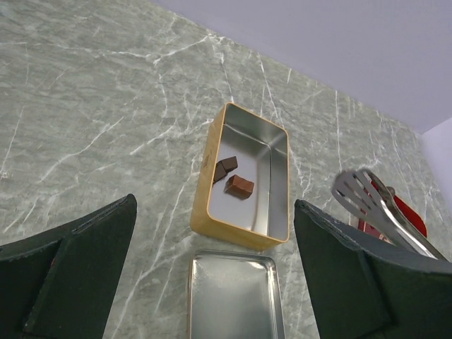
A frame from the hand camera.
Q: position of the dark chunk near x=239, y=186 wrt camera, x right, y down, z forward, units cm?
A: (2.0, 2.1, 38.5)
